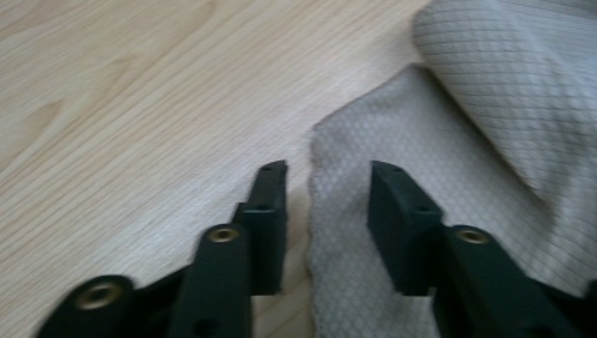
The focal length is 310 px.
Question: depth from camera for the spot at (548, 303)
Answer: 0.050 m.

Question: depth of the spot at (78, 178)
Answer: 0.122 m.

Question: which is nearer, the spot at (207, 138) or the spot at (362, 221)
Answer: The spot at (362, 221).

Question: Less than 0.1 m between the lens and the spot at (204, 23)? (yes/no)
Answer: No.

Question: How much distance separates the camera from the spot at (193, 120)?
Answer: 0.128 m.

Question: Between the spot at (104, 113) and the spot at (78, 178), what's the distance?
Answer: 0.030 m.

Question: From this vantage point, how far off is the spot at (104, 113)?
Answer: 0.131 m.

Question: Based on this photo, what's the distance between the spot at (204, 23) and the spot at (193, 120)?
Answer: 0.052 m.

